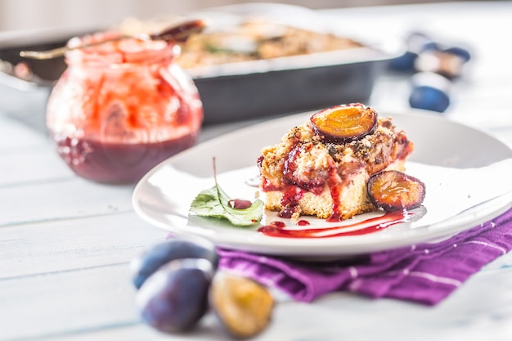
What is the length of the halved plum with pit at [344, 123] at its widest or tallest, whichever is longer? -> 4.0cm
If you measured the whole blue plum at [169, 255] with a tape, what would you get along its longest side? -> 4.5cm
The glass jar of plum jam at [122, 108] width? -> 10.1cm
Guess how far the glass jar of plum jam at [122, 108] is from the lens. -> 71.9cm
